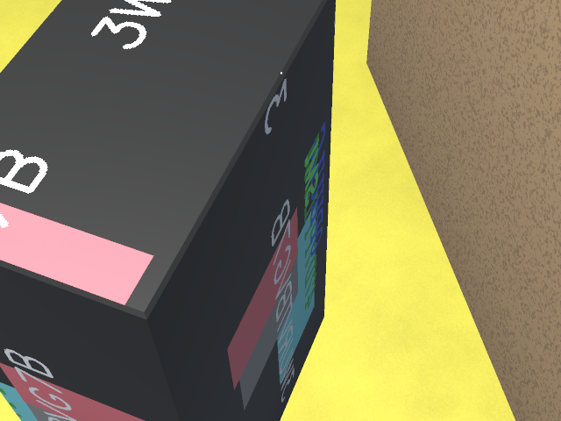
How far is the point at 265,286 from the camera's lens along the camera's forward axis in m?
0.215

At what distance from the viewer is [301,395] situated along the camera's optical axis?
30.4 cm

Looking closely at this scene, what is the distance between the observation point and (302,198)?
0.742 ft

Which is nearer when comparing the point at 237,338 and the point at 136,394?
the point at 136,394

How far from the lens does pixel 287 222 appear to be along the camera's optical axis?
217 mm

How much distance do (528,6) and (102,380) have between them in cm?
14.6

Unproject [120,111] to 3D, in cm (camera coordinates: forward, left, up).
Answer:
(17.0, 3.3, 2.0)

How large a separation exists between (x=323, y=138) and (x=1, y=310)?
0.328 feet

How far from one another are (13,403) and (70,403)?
0.101 ft

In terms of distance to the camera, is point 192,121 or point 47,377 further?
point 47,377

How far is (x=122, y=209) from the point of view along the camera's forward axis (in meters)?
0.155

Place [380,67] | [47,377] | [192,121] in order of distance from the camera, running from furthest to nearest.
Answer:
1. [380,67]
2. [47,377]
3. [192,121]

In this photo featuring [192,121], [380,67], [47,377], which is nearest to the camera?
[192,121]

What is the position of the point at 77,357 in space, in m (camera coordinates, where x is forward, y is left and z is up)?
(0.172, 0.042, -0.031)

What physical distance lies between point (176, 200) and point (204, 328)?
0.034 m

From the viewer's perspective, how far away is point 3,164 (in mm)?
162

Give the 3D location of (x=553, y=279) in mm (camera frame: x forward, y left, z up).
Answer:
(241, -79, -20)

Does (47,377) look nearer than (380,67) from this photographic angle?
Yes

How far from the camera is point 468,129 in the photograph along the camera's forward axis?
28.5 centimetres

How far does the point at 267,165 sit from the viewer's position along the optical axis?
0.184m

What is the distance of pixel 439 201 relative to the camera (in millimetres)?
333

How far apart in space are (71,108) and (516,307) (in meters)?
0.168

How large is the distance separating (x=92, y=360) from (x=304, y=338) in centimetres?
13.4
